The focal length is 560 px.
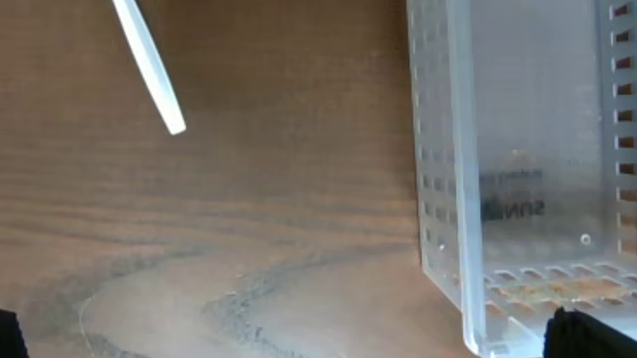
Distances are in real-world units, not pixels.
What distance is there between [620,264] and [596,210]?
0.03 m

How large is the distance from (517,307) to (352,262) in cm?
8.4

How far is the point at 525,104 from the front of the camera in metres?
0.31

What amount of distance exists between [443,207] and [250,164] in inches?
3.88

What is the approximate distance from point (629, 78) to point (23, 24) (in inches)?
12.21

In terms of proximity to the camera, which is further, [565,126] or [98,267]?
[565,126]

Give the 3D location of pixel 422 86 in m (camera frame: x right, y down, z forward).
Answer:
(0.051, -0.046, 0.277)

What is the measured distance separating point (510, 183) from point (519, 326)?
0.324 ft

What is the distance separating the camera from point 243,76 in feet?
0.93

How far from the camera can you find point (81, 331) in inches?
11.01

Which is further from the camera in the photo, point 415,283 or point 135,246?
point 415,283

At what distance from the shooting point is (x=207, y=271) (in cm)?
28.7

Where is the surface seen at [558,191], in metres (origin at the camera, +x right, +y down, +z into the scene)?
(0.129, 0.006, 0.313)

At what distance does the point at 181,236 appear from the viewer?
0.932 ft

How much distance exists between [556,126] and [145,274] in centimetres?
23.2

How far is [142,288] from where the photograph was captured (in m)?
0.28

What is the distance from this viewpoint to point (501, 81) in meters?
0.30

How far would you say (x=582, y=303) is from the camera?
25.6 centimetres

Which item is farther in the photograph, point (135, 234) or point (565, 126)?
point (565, 126)

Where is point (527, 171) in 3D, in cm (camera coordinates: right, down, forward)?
(11.2, -0.5, 31.0)

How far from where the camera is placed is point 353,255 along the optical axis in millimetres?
299
